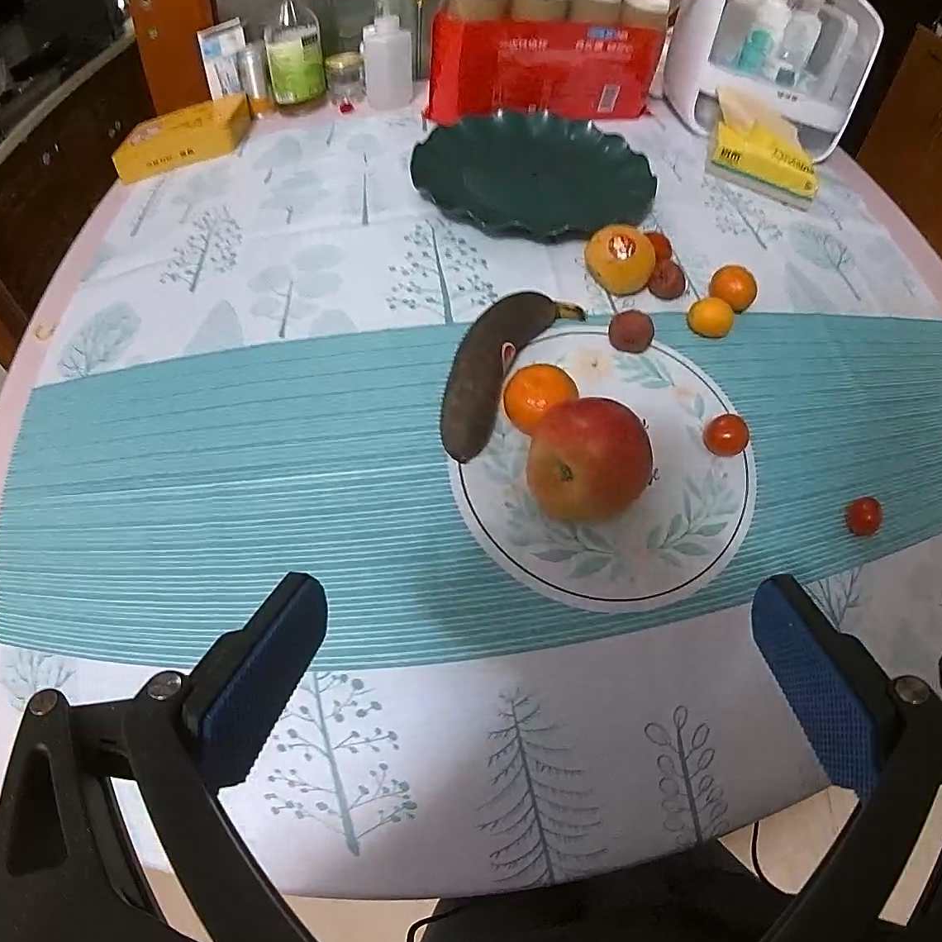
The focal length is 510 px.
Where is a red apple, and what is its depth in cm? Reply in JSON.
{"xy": [587, 459], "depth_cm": 25.5}
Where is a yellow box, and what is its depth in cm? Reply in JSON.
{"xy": [180, 137], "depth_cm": 43.5}
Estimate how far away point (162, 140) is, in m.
0.427
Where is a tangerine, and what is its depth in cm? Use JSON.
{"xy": [538, 397], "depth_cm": 29.8}
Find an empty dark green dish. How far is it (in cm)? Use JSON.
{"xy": [531, 173], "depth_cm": 46.8}
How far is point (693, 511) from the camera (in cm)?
30.8
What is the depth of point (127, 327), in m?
0.335
